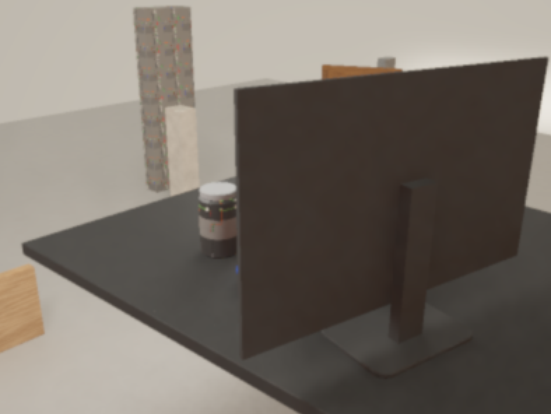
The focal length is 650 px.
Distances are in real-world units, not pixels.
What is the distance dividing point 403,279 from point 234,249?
46.2 cm

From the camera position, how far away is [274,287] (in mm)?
893

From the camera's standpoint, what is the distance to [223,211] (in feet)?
4.332

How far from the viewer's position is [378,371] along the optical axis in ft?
3.205

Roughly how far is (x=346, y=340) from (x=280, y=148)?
0.389m

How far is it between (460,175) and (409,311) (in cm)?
23.7

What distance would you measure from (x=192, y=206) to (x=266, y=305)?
78.2 centimetres

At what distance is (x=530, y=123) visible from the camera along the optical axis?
1103 mm

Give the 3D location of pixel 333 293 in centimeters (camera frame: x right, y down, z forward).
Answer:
(8.6, 12.8, 96.1)

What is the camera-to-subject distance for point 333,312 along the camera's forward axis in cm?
97.4

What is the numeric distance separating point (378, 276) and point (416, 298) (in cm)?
8.3

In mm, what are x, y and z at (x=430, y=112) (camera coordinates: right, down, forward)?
(230, -141, 954)

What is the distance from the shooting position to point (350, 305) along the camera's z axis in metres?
0.990

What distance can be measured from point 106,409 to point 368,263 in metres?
1.475

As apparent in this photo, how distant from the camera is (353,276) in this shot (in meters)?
0.973

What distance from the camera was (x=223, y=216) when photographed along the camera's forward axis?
4.343 feet

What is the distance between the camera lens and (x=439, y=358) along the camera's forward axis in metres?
1.022

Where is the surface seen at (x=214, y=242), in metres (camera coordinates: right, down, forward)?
(-0.124, 0.073, 1.344)
